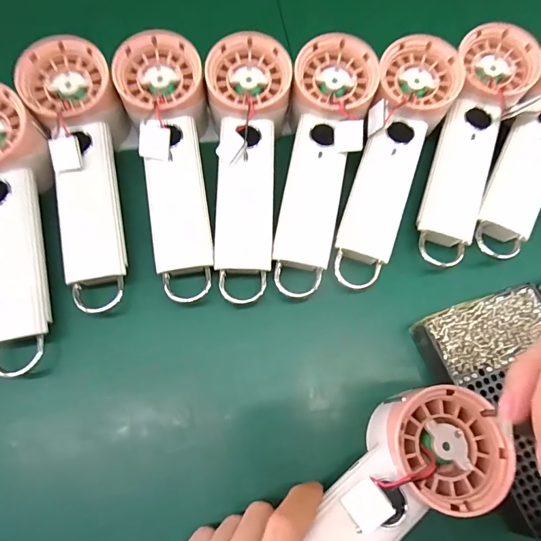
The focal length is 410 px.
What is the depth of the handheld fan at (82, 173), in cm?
29.6
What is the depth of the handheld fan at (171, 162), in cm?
29.9
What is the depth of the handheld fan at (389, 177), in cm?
30.3
